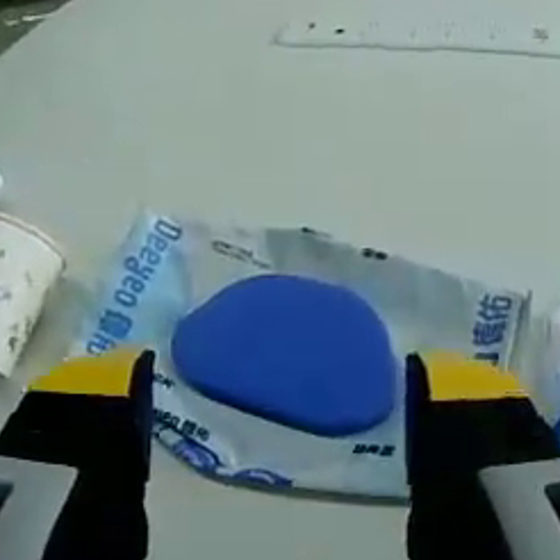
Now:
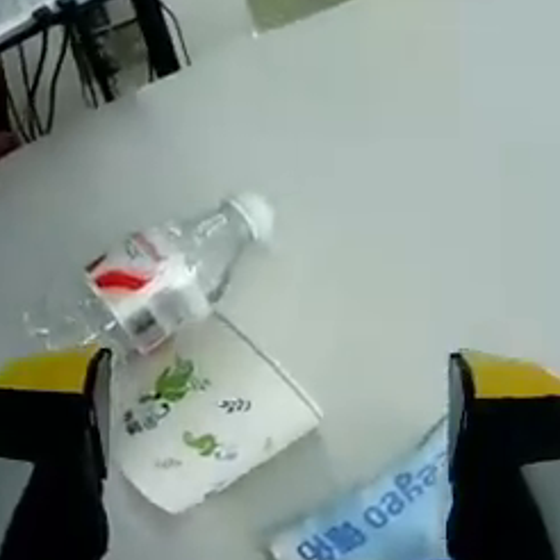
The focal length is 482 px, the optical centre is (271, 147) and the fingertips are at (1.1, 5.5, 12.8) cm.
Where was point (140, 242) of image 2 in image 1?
out of view
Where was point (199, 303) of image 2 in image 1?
out of view
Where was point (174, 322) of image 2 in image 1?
out of view
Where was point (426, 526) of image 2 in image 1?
[173, 295]
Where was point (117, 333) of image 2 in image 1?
out of view
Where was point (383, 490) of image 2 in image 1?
[121, 276]
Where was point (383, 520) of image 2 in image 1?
[133, 298]
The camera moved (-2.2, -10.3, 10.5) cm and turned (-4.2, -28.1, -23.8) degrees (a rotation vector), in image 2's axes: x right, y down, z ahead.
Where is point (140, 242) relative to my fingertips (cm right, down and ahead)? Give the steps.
In image 1: out of view, so can't triangulate
Depth ≈ 25.9 cm
Right of the camera ≈ -7.4 cm
Down from the camera ≈ 5.3 cm
Offset = (right, down, depth) − fingertips = (-7.4, 5.3, 25.9) − (1.1, 5.5, 12.8) = (-8.5, -0.2, 13.1) cm
Would the fingertips close on that exact spot? no
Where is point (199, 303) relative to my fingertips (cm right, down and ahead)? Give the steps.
In image 1: out of view, so can't triangulate
Depth ≈ 26.0 cm
Right of the camera ≈ -4.1 cm
Down from the camera ≈ 8.9 cm
Offset = (right, down, depth) − fingertips = (-4.1, 8.9, 26.0) − (1.1, 5.5, 12.8) = (-5.2, 3.4, 13.2) cm
Would the fingertips close on that exact spot? no
